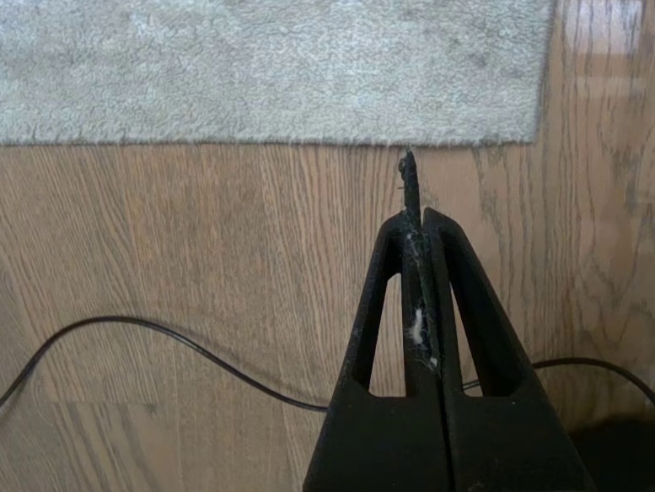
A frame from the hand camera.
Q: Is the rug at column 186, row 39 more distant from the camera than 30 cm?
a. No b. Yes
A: b
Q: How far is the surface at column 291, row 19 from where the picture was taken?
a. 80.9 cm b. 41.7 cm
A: b
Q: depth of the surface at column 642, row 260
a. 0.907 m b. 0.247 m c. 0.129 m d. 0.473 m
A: d
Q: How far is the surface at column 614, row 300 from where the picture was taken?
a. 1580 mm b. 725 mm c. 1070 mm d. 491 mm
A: d
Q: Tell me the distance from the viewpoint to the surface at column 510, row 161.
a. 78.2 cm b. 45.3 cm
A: b
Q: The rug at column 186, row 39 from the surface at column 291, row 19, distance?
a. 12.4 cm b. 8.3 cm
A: b
